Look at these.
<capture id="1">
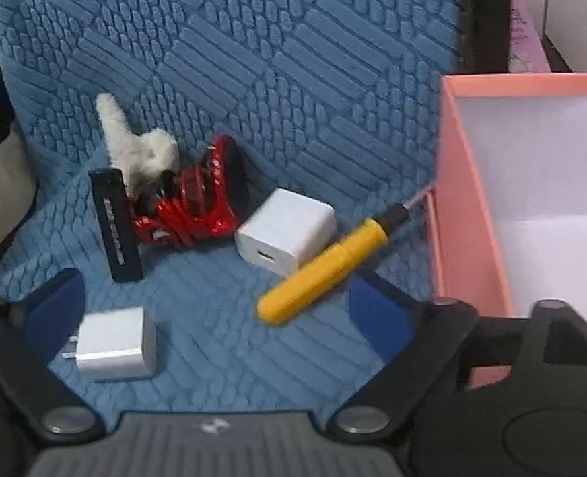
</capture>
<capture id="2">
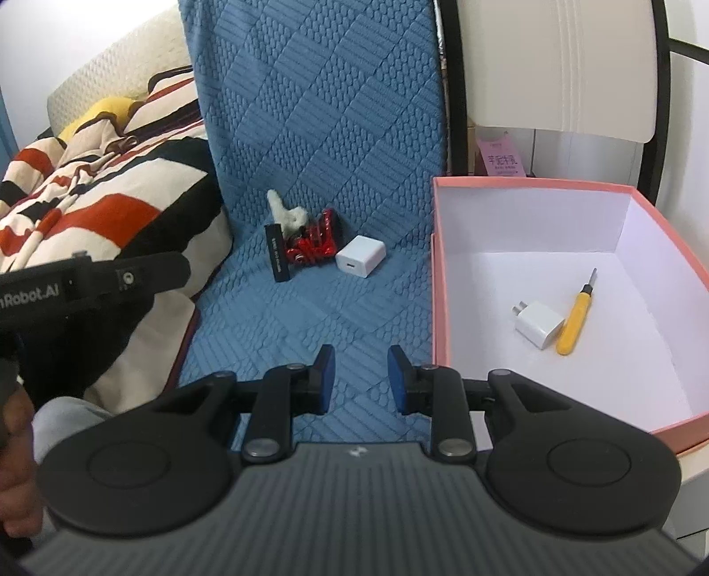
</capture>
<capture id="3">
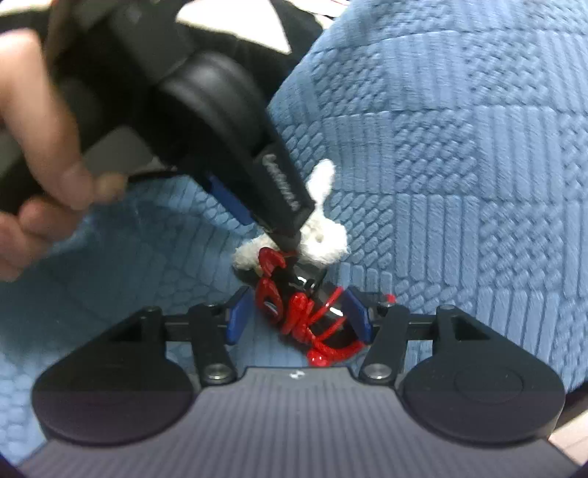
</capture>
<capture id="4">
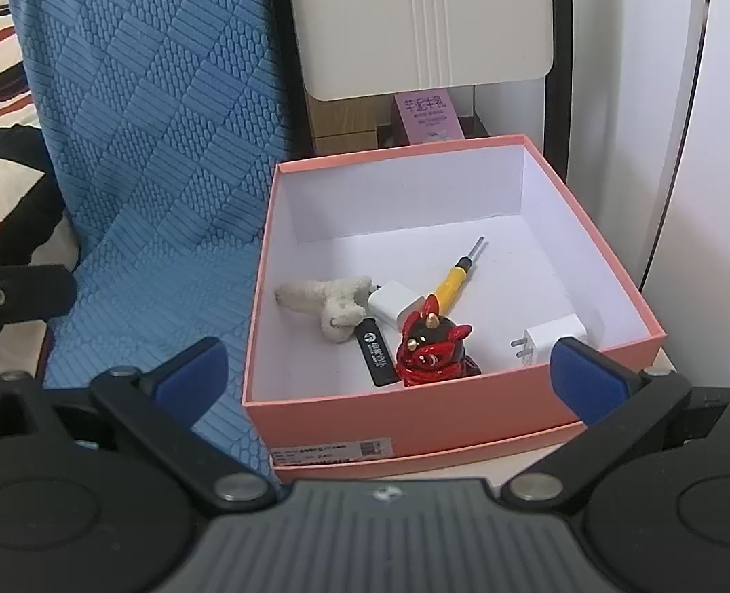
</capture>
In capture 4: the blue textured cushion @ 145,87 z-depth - 53 centimetres
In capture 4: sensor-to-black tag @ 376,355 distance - 49 centimetres
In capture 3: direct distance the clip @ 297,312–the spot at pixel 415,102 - 17 centimetres
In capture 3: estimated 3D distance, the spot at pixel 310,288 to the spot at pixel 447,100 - 16 centimetres
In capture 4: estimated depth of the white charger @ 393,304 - 51 centimetres
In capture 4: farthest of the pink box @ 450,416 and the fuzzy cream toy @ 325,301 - the fuzzy cream toy
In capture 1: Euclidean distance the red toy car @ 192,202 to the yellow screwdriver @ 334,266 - 11 centimetres
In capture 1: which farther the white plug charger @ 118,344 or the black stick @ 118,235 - the black stick
